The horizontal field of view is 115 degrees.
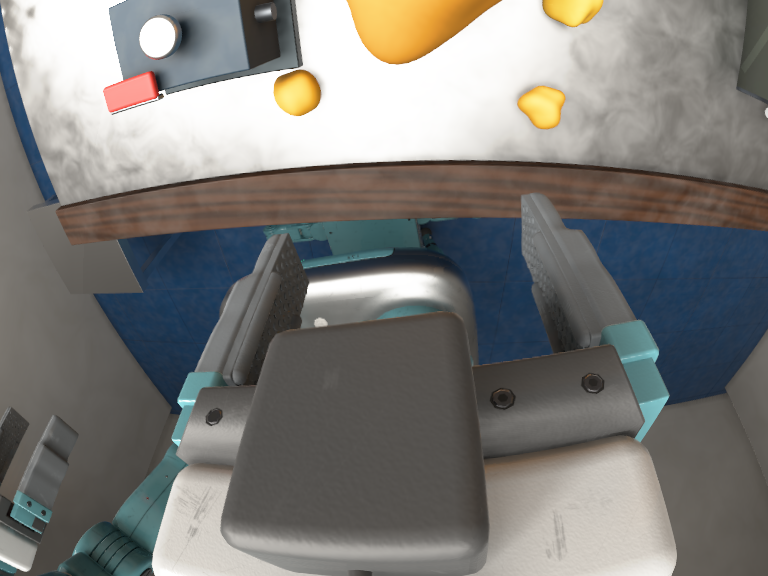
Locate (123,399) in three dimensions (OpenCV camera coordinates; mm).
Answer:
(-1629, 697, 1943)

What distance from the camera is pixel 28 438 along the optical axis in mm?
1156

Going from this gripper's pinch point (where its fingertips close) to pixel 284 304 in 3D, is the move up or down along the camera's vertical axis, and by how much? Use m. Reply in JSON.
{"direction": "down", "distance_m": 0.026}

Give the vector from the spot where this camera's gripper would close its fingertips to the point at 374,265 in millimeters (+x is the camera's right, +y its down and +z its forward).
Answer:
(-25, -16, 456)

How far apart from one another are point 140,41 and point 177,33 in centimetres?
4.0

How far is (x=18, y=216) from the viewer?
3.890ft

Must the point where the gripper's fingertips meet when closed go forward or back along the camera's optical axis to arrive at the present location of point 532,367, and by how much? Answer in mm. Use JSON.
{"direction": "back", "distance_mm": 87}

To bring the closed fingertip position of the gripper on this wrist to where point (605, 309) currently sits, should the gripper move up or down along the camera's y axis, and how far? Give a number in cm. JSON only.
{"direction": "down", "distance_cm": 2.5}

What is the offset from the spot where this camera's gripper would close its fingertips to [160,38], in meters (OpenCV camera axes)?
(-0.209, -0.203, 0.093)

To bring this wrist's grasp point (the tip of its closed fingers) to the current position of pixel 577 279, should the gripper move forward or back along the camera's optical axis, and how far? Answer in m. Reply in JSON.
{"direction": "back", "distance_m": 0.058}

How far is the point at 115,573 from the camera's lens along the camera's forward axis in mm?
289

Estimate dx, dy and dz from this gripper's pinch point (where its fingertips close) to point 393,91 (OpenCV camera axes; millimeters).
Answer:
(2, -222, 272)

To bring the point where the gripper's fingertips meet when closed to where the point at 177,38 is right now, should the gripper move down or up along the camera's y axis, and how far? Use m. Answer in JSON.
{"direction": "up", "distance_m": 0.201}

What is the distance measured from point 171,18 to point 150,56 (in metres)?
0.041

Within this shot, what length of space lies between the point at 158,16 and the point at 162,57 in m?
0.040

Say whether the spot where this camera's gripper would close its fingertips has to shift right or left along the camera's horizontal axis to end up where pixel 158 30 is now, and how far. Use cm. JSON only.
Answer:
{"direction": "left", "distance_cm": 21.0}

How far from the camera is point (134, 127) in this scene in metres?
0.451

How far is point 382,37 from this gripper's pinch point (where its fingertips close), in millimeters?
279

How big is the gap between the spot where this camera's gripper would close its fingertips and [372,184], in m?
0.356

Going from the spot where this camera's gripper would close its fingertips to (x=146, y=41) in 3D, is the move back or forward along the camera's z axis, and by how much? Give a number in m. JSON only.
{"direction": "forward", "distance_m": 0.093}
